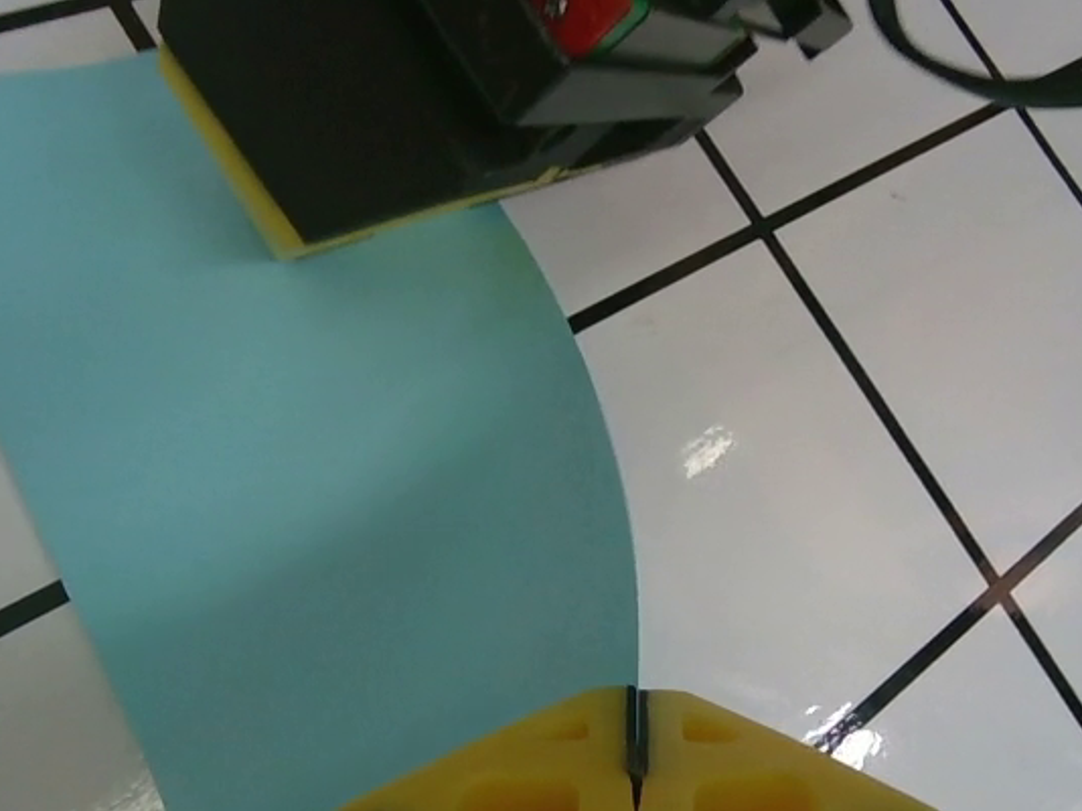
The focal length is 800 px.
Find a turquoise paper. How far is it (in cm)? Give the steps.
Pixel: (321, 489)
Opposite edges: (40, 531), (552, 301)
Span in pixels = sqrt((552 - 40)**2 + (531 - 301)**2) = 561 px
Real span ~ 9.9 cm
Distance from the camera = focal length * real span / span in pixels = 800 * 9.9 / 561 = 14.1 cm
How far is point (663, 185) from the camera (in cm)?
18.3
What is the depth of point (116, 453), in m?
0.136
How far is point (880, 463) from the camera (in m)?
0.182
